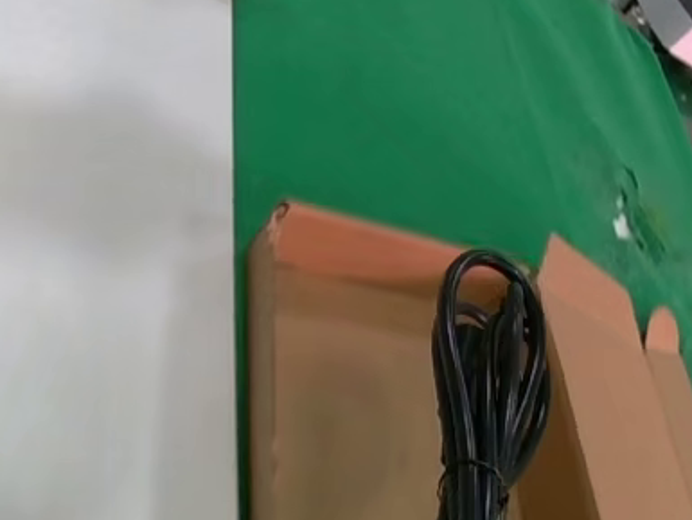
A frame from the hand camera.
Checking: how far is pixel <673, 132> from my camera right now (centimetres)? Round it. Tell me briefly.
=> Around 83 centimetres.
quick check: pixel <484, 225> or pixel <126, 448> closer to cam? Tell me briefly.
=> Pretty sure it's pixel <126, 448>.
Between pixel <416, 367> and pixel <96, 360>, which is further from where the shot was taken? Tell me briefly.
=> The more distant is pixel <416, 367>.
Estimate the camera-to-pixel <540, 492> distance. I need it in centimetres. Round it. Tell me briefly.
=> Around 41 centimetres.
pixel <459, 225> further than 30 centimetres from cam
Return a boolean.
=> True
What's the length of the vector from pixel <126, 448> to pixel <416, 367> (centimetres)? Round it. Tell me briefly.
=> 18 centimetres or so.
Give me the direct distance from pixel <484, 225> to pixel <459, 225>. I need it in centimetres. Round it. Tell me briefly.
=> 3 centimetres
